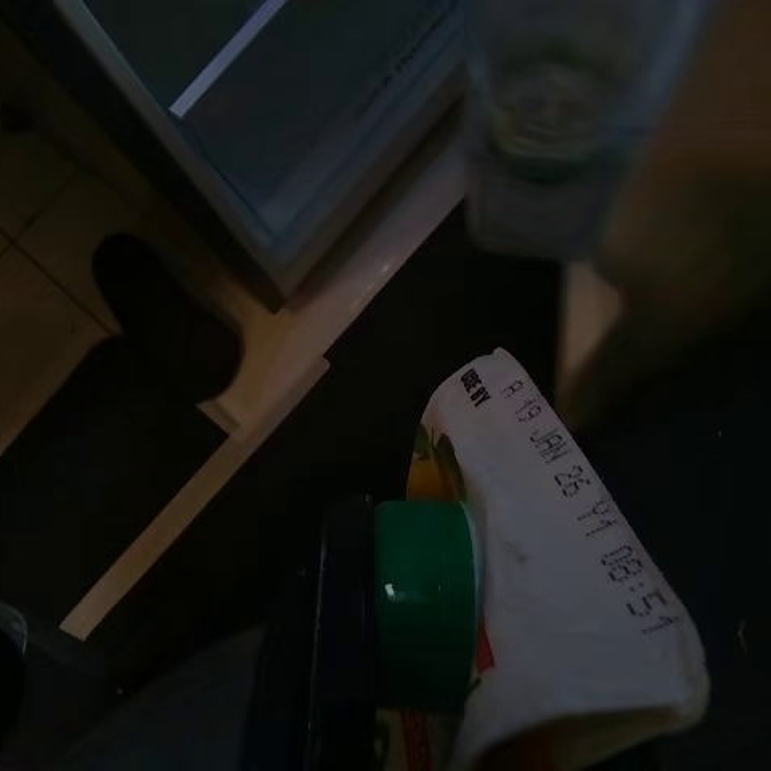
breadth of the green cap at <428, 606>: 0.5 inches
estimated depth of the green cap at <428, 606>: 3.0 inches
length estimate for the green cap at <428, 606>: 1.0 inches
